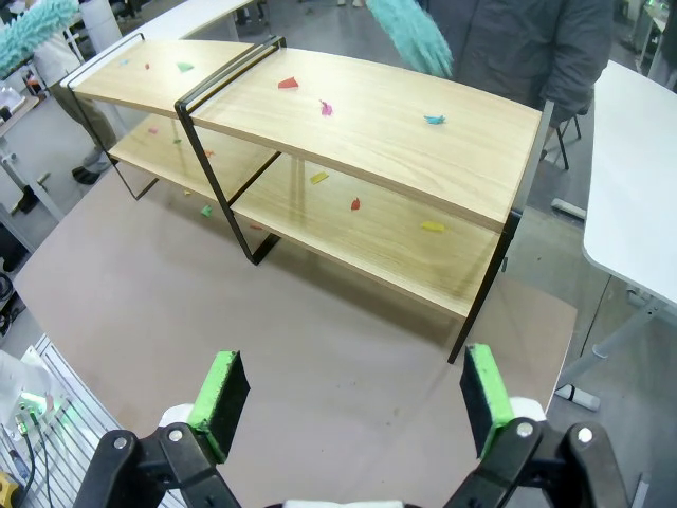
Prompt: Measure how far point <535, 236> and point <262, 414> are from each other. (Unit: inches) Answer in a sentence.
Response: The 3D distance between point <535, 236> and point <262, 414> comes to 60 in.

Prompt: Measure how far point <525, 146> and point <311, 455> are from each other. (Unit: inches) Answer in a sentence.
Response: The 3D distance between point <525, 146> and point <311, 455> comes to 18 in.

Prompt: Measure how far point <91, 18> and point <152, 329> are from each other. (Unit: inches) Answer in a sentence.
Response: The 3D distance between point <91, 18> and point <152, 329> comes to 73 in.

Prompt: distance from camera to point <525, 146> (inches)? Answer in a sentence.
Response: The range from the camera to point <525, 146> is 13 in.

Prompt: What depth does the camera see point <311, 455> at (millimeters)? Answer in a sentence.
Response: The range from the camera to point <311, 455> is 484 mm.

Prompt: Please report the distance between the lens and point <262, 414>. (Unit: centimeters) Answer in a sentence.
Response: The range from the camera to point <262, 414> is 52 cm.

